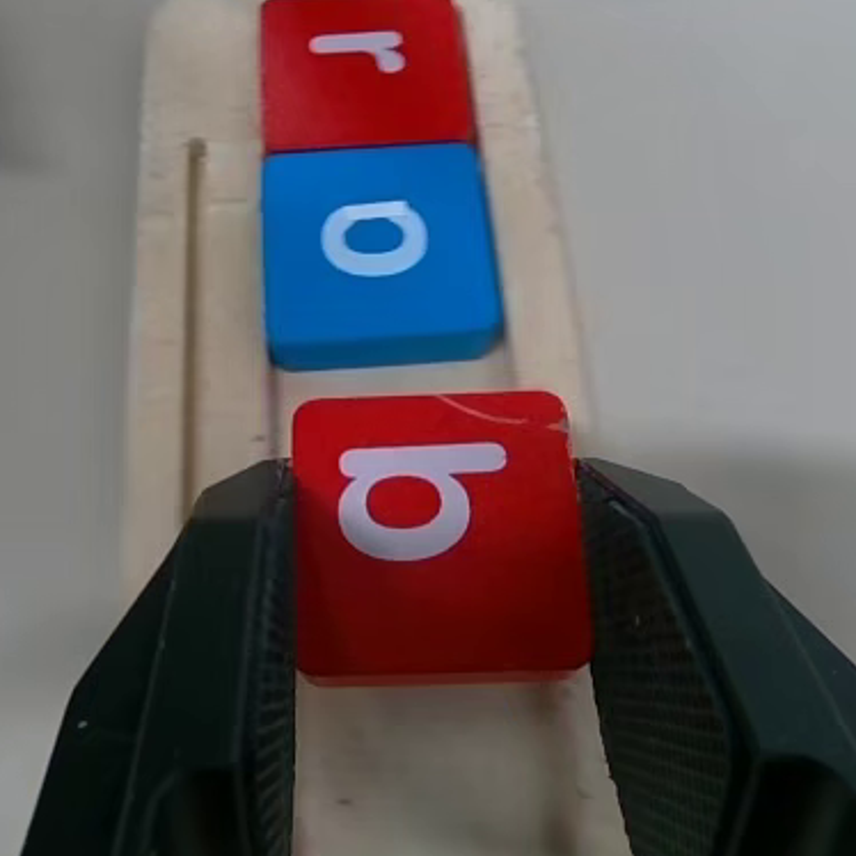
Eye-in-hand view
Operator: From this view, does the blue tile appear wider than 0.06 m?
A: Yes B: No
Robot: B: No
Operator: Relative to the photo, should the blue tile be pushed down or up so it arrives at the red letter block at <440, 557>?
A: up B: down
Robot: B: down
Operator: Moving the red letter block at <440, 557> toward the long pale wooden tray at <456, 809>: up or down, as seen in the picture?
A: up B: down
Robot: B: down
